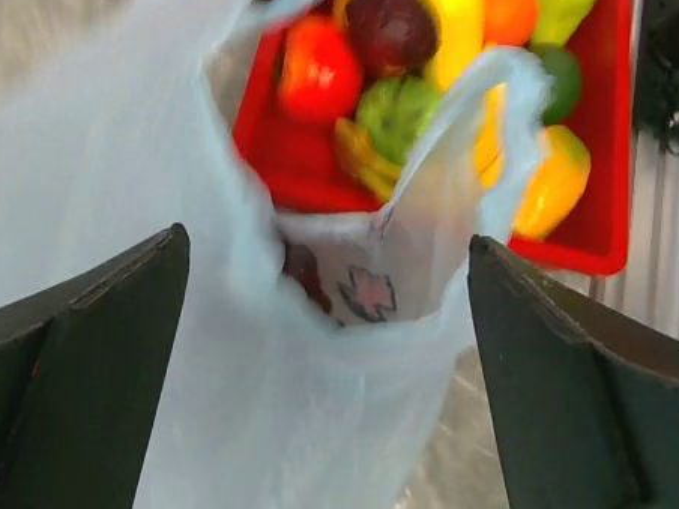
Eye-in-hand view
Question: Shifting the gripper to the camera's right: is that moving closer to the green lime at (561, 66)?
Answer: yes

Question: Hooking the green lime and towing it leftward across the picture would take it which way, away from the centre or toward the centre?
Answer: toward the centre

